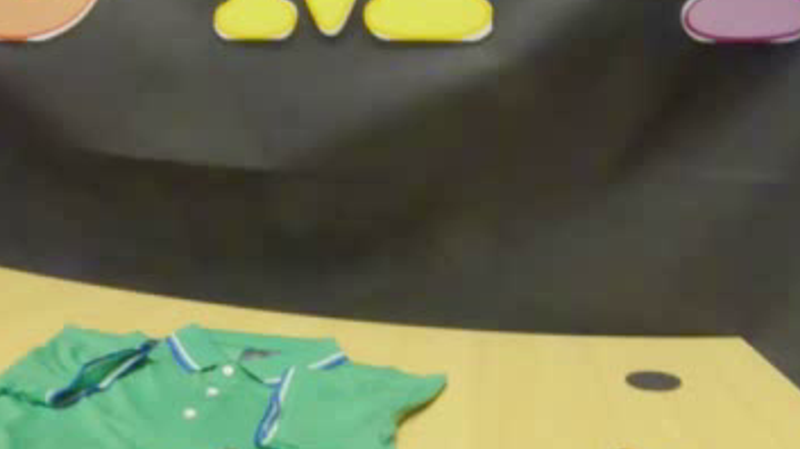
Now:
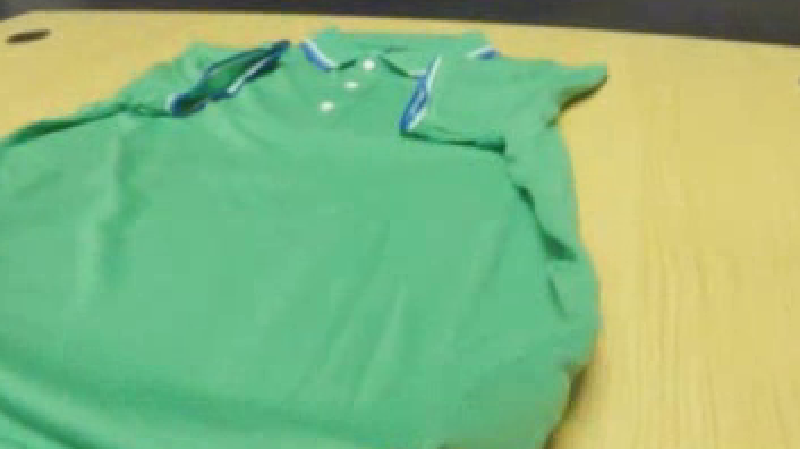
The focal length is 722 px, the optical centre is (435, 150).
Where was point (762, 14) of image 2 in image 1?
[596, 304]
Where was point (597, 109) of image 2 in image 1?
[432, 420]
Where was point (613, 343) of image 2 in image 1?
out of view
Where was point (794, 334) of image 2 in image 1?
out of view
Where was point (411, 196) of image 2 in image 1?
out of view
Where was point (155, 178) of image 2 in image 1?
out of view
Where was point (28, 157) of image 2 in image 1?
out of view
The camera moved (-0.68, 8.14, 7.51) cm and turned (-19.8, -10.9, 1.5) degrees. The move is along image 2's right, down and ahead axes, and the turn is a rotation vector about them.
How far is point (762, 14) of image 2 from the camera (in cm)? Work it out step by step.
Match in image 1: (596, 304)
Lens distortion: too large to triangulate
Estimated depth: about 68.8 cm
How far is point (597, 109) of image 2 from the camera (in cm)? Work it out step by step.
Match in image 1: (432, 420)
Lens distortion: too large to triangulate
Estimated depth: about 50.6 cm
